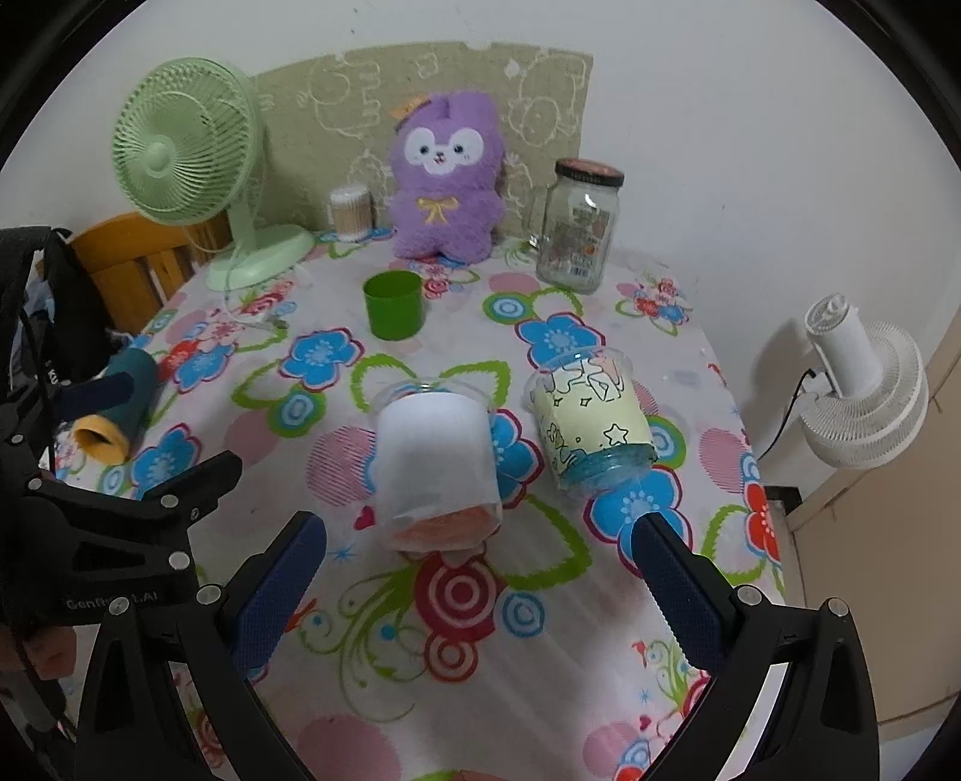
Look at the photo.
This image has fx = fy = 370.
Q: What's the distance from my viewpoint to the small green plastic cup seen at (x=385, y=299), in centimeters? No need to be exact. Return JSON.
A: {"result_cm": 29}
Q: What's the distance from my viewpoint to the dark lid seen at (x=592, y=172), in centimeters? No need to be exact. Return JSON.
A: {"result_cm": 29}
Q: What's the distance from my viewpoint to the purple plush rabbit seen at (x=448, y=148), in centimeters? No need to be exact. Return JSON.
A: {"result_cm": 34}
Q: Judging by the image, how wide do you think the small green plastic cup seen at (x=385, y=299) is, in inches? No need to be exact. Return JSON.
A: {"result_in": 2}
